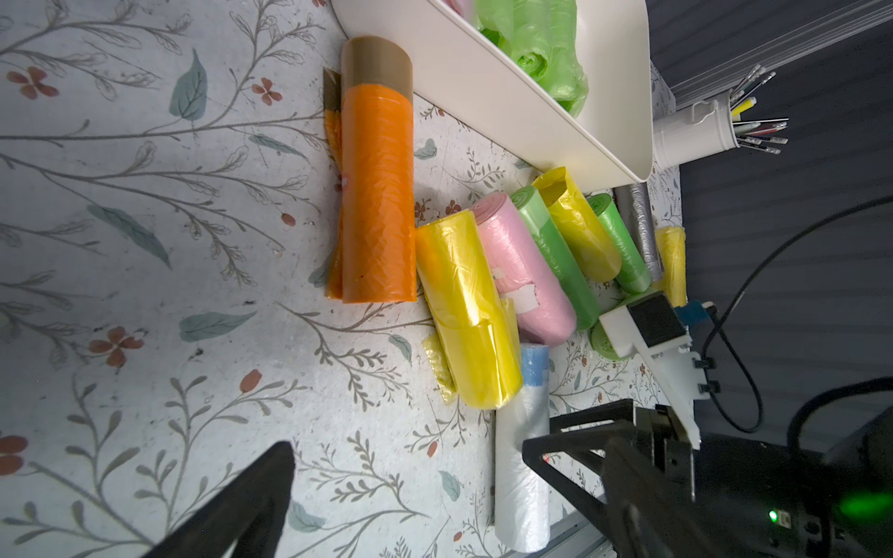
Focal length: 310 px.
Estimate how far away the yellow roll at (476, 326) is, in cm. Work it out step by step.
True size ~ 12.3 cm
Edge pixels: (440, 219), (503, 404)
Size in pixels = sqrt((503 - 440)**2 + (404 - 219)**2) = 195 px
Distance = focal length * true size / size in pixels = 310 * 12.3 / 195 = 19.6 cm
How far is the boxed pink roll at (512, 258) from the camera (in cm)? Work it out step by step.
True size ~ 13.8 cm
Edge pixels: (480, 200), (560, 344)
Size in pixels = sqrt((560 - 480)**2 + (344 - 200)**2) = 165 px
Distance = focal length * true size / size in pixels = 310 * 13.8 / 165 = 25.9 cm
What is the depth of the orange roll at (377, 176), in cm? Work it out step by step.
True size ~ 14.3 cm
Edge pixels: (375, 38), (379, 302)
Size in pixels = sqrt((379 - 375)**2 + (302 - 38)**2) = 264 px
Distance = focal length * true size / size in pixels = 310 * 14.3 / 264 = 16.8 cm
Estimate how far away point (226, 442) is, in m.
0.154
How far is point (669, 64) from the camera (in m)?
0.690
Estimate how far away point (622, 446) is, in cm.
8.7
